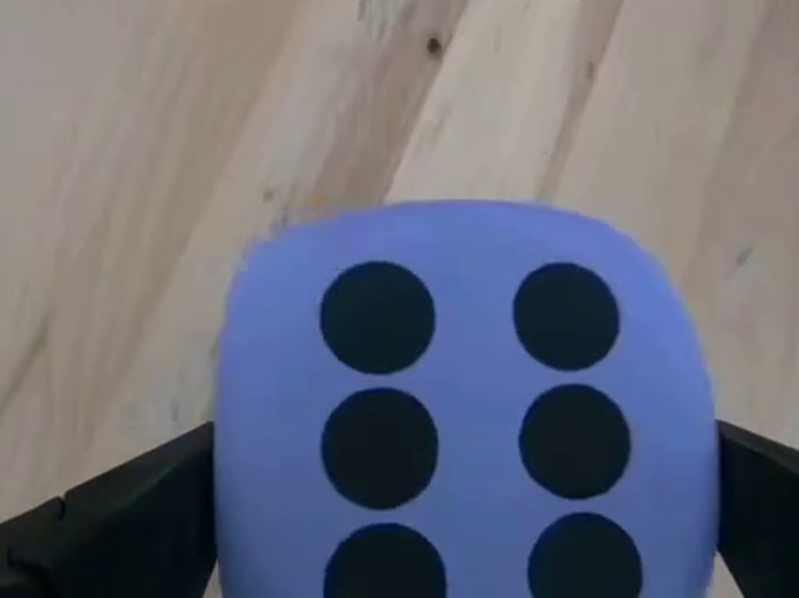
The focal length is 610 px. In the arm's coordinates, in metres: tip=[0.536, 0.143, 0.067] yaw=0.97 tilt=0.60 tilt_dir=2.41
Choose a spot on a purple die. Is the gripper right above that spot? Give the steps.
Purple die: at (467, 489)
Spot straight below the gripper: (462, 445)
Error right in the picture ~ -0.004 m
Error up in the picture ~ -0.007 m
Picture right, in the arm's axes = (cos(yaw), sin(yaw)) = (cos(0.97), sin(0.97)) = (0.565, 0.825)
Picture up, in the arm's axes = (-sin(yaw), cos(yaw)) = (-0.825, 0.565)
Move = error right * picture right + error up * picture up = -0.004 * (0.565, 0.825) + (-0.007) * (-0.825, 0.565) = (0.004, -0.007) m
Goal = tip + move = (0.536, 0.143) + (0.004, -0.007) = (0.540, 0.136) m
Distance to move = sqrt(0.004**2 + (-0.007)**2) = 0.008 m
Lined up (within 0.02 m)? 0.008 < 0.02, so yes
